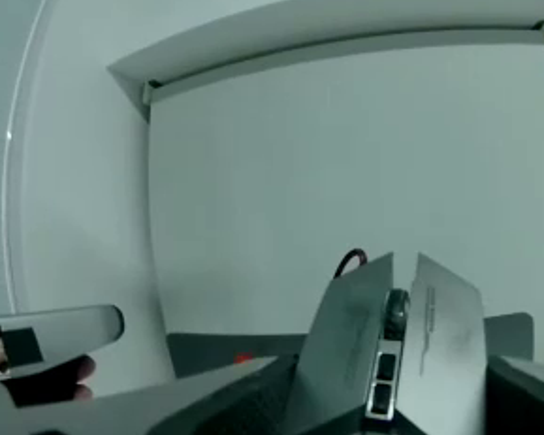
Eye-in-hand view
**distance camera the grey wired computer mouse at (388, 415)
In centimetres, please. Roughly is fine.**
~7 cm.

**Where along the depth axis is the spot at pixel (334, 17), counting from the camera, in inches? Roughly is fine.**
~25 in.

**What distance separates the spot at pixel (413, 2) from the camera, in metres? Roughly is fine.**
~0.53 m.

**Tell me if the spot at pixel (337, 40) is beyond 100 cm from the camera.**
No.

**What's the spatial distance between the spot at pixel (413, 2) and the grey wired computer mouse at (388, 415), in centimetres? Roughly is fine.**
~80 cm.

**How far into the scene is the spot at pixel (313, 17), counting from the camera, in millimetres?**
~645 mm.

